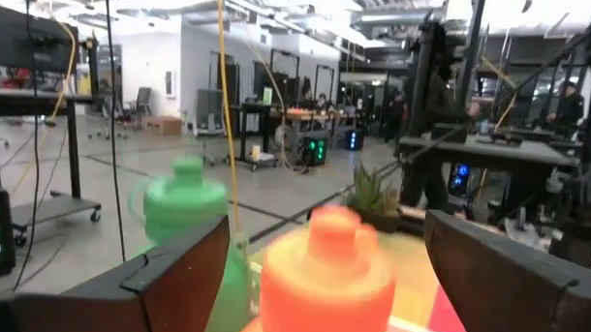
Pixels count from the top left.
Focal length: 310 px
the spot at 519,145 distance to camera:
3.5 feet.
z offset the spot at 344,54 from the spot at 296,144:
3.0 feet.
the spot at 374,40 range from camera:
18.8 feet.
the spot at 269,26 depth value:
18.2 feet.
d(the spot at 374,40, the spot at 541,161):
17.7 feet.
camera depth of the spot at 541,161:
2.9 feet.
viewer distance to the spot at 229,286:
0.6 feet.
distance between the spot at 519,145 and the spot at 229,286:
4.0 feet.
